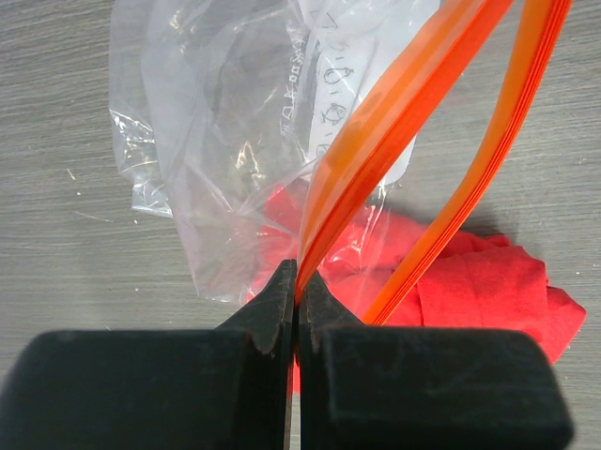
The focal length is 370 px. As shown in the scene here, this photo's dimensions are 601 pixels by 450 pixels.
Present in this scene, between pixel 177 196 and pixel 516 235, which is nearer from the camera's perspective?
pixel 516 235

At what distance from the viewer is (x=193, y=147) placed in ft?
0.923

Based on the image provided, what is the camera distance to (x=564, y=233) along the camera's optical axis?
0.261 meters

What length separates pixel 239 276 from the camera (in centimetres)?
31.2

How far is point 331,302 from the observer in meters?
0.100

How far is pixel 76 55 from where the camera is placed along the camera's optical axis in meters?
0.272

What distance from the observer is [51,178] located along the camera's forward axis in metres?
0.320

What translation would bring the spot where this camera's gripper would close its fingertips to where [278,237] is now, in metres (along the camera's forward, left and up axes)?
(0.130, 0.015, 0.009)

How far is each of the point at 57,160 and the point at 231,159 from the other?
0.160m

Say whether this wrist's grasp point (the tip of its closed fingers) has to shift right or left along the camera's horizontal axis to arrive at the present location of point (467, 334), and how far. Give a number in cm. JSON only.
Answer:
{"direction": "right", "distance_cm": 1.8}

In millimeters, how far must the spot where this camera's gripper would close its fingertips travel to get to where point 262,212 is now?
138

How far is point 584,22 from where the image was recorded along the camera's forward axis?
21.1 cm

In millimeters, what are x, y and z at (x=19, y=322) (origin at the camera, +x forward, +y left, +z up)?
(406, 314, -108)

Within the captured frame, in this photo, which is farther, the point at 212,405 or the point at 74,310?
the point at 74,310

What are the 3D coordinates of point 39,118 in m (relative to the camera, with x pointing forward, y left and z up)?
(0.299, 0.214, 0.089)

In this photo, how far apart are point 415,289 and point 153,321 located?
0.868ft

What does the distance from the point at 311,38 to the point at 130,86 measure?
0.141m

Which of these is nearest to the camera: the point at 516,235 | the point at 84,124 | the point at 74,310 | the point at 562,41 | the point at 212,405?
the point at 212,405

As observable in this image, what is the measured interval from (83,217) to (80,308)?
0.111 meters

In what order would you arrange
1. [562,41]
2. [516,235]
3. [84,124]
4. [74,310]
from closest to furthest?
[562,41], [516,235], [84,124], [74,310]

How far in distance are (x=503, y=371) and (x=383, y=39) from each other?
0.242m

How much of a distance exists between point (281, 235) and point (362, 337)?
24.5 cm

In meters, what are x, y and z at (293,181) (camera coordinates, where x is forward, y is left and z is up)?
(0.270, 0.005, 0.033)

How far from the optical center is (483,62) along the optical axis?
228 millimetres

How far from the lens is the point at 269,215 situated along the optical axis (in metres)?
0.280

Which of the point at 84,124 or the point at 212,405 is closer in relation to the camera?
the point at 212,405

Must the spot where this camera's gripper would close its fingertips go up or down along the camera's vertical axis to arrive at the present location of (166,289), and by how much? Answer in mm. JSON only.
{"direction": "down", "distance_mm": 42}
